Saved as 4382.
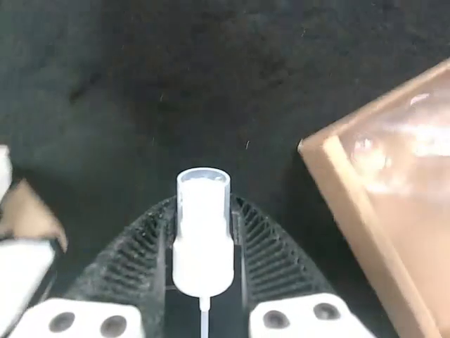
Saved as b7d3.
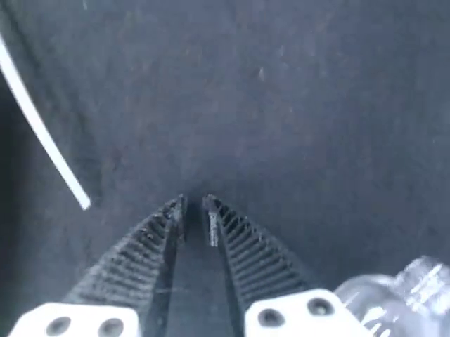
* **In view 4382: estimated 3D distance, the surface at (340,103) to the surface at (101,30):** 0.152 m
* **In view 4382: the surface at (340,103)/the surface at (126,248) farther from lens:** The surface at (340,103)
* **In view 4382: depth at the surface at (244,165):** 0.200 m
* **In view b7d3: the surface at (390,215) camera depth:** 0.147 m
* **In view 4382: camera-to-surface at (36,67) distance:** 0.186 m
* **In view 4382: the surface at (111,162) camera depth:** 0.192 m
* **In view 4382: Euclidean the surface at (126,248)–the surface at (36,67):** 0.145 m
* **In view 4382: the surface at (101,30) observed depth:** 0.189 m
